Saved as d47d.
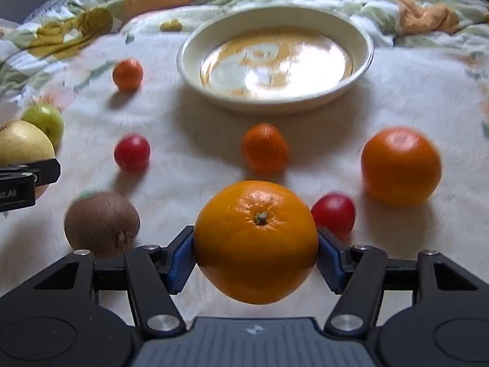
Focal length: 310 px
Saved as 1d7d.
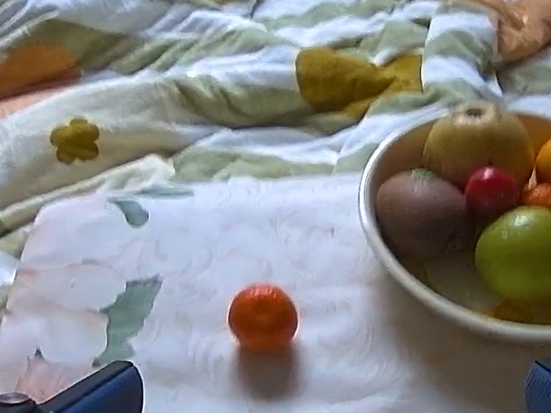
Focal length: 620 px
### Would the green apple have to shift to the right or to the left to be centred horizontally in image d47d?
Right.

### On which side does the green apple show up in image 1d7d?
Right.

